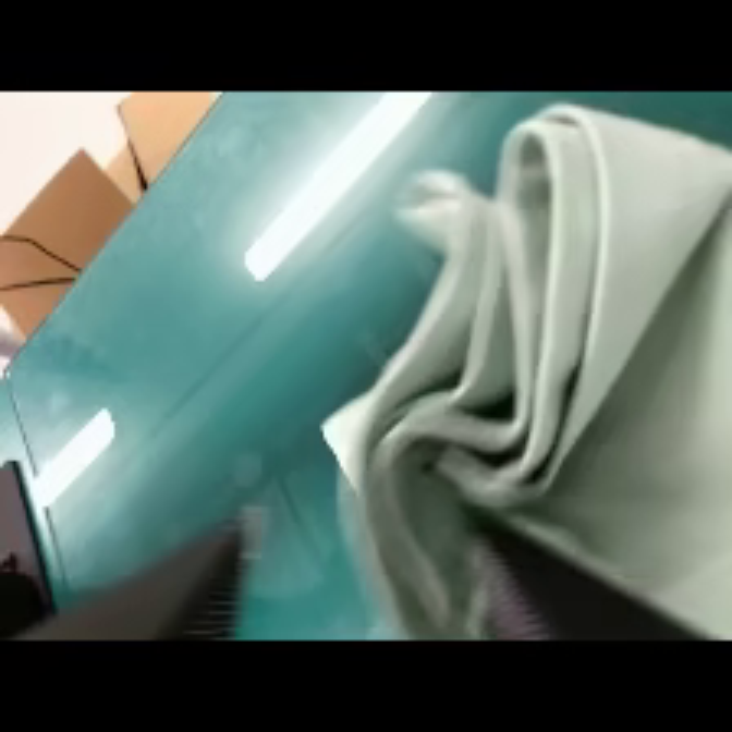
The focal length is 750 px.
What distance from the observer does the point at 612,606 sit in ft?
0.363

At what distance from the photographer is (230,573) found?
140 millimetres

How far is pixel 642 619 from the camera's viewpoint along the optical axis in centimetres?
10.6

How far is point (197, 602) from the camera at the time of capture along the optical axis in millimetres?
121
